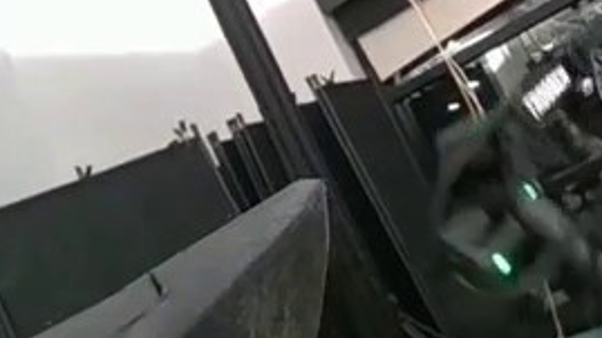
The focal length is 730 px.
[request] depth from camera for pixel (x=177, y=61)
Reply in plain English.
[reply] Maybe 3.55 metres.
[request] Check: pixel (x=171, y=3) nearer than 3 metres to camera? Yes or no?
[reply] no
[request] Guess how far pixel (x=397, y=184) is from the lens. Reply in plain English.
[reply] Somewhere near 3.13 metres.
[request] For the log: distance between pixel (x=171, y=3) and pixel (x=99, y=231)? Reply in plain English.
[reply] Straight line: 1.52 metres.
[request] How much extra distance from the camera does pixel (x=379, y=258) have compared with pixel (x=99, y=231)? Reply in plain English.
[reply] It's 0.39 metres farther away.
